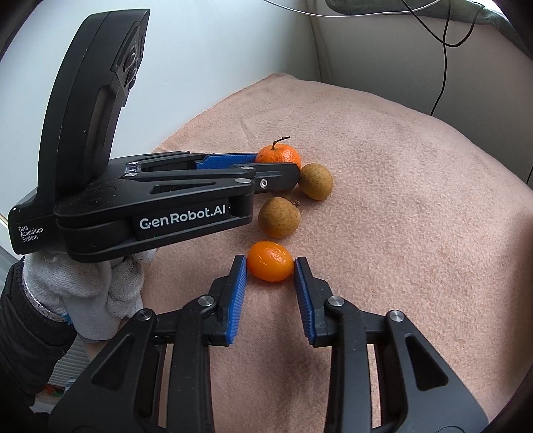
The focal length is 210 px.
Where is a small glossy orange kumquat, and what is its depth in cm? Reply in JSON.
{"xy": [270, 261], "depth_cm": 11.2}
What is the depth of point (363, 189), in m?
0.141
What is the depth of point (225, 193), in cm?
7.5
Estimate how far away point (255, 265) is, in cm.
11.5
